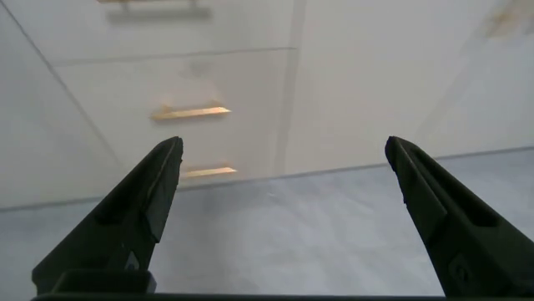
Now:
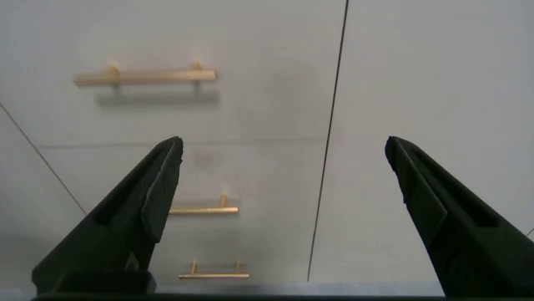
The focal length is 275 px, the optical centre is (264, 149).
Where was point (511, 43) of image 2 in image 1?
out of view
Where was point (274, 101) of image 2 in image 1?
[251, 16]
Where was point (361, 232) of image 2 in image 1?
[317, 129]
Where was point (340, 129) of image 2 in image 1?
[300, 39]
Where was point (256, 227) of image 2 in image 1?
[237, 129]
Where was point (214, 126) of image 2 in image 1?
[206, 39]
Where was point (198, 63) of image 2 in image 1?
out of view
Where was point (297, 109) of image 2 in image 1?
[268, 22]
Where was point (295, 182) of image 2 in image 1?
[267, 86]
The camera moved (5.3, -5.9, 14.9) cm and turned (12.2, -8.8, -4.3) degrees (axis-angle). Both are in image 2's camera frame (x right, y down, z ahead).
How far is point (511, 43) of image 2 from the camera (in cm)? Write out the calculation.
Same point in image 1: out of view, so can't triangulate
Estimated depth ≈ 31.2 cm
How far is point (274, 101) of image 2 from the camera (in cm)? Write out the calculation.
Same point in image 1: (251, 16)
Lens distortion: small
With the camera's turn undone = (251, 16) rotated by (-12.2, 8.8, 4.3) degrees = (300, 83)
Shift in x = 300 − 274 = 26 px
Pixels from centre = 300 − 264 = 36 px
Depth = (focal length × move right − pixels from centre × move ahead) / shift = (275 × 5.3 − 36 × 14.9) / 26 = (1457.5 − 536.4) / 26 = 921.1 / 26 = 35.4 cm
